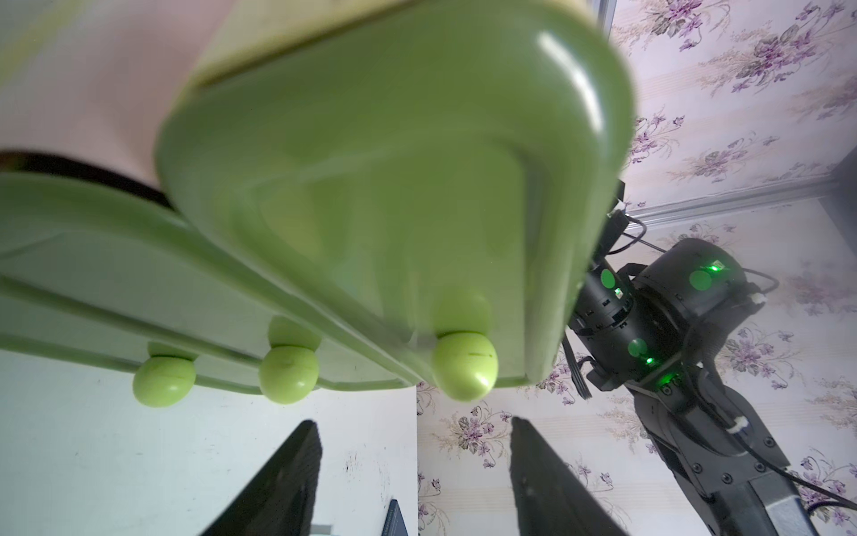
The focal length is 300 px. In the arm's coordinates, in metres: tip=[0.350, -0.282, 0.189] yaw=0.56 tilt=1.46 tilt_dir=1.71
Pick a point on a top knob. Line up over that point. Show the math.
Top knob: pixel (463, 366)
Spot straight below the gripper: (37, 458)
Offset right in the picture ≈ -0.006 m (measured parallel to the ground, though from here the point appears right of the landing spot)
Offset up in the picture ≈ 0.017 m
Picture right, in the arm's axes = (cos(yaw), sin(yaw)) = (cos(0.56), sin(0.56)) = (0.847, 0.531)
Picture up, in the arm's axes = (-sin(yaw), cos(yaw)) = (-0.531, 0.847)
Move = offset right × picture right + offset up × picture up = -0.006 × (0.847, 0.531) + 0.017 × (-0.531, 0.847) = (-0.014, 0.011) m
Target = tip + move = (0.350, -0.282) + (-0.014, 0.011) = (0.336, -0.271) m
Distance to move = √((-0.014)² + 0.011²) = 0.018 m
Already lined up (within 0.02 m)? 0.018 < 0.02, so yes
